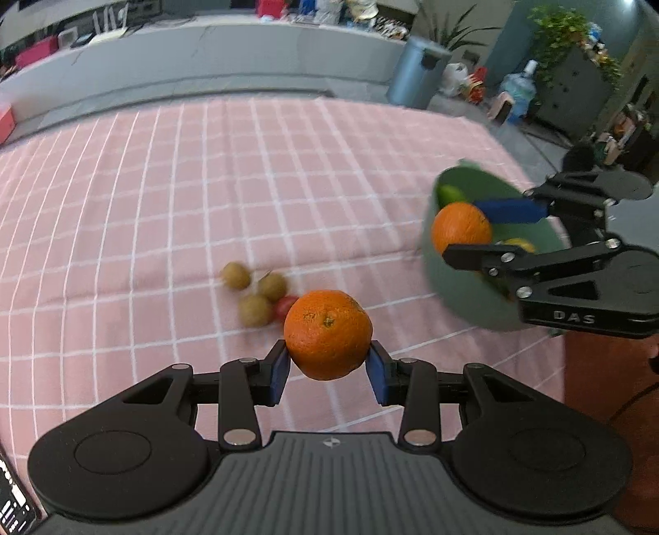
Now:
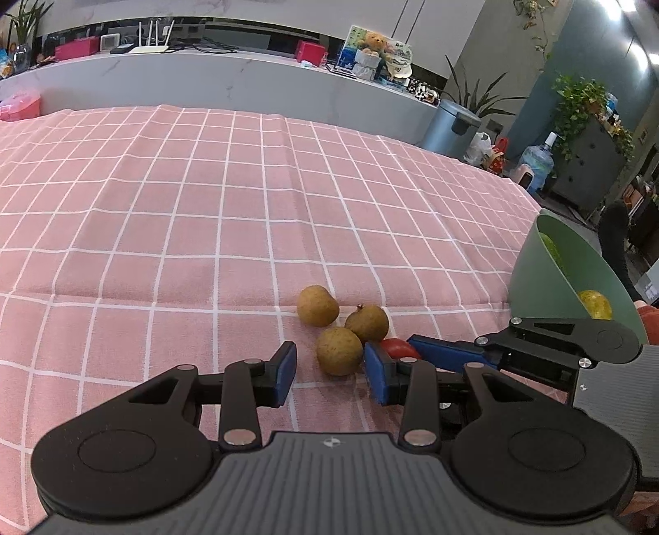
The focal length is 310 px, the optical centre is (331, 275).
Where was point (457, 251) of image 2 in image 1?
[375, 205]
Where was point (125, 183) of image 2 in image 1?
[99, 199]
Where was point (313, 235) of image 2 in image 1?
[241, 216]
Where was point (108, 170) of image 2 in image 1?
[84, 190]
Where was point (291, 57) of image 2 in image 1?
[253, 13]
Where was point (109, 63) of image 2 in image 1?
[70, 59]
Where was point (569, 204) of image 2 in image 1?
[556, 130]
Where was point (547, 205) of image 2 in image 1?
[532, 130]
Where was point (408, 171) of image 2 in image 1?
[341, 132]
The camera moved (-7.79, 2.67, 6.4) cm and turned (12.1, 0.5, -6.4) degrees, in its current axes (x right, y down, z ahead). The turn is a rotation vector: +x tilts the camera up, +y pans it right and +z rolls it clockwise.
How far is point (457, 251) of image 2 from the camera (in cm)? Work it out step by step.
Match in image 1: (375, 205)
Lens distortion: too large to triangulate
Depth ≈ 30.8 cm
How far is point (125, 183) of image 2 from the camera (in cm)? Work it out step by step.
Match in image 1: (99, 199)
Lens distortion: too large to triangulate
Depth ≈ 22.8 cm
